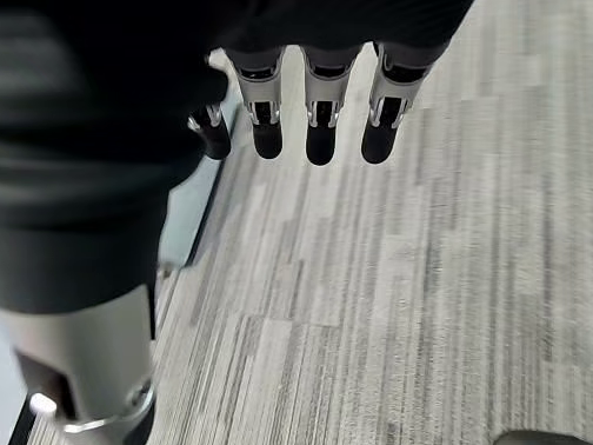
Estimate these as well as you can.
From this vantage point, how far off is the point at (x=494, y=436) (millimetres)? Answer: The camera is 511 mm from the point at (x=494, y=436).
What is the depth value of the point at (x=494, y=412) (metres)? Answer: Around 0.523 m.
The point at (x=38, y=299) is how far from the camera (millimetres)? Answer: The depth is 63 mm.
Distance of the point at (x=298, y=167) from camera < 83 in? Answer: yes
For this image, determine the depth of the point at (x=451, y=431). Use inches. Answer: The camera is 21.1 in from the point at (x=451, y=431).
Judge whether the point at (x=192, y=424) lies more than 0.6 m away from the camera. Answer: yes
